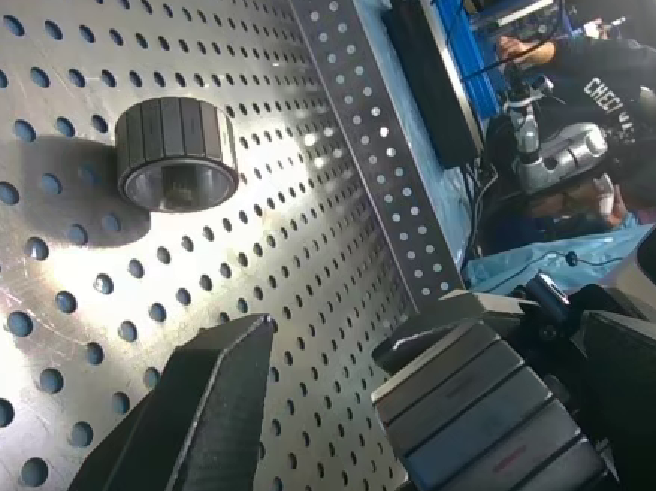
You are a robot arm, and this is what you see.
Going straight from the surface at <372, 458> to the surface at <314, 261> covers 0.102 m.
Of the surface at <314, 261> and the surface at <32, 466>, the one farther from the camera is the surface at <314, 261>.
Measured in 3D, the distance from the surface at <233, 54> to the surface at <592, 458> is 0.258 m.
The surface at <592, 458> lies at roughly 0.094 m from the camera.
From the viewpoint of this photo, the surface at <269, 208> is 0.276 m away.
Going straight from the surface at <269, 208> to the surface at <32, 466> covers 0.166 m.
The camera depth at the surface at <372, 458> is 0.276 m.
From the viewpoint of this photo, the surface at <414, 99> is 0.747 m away.
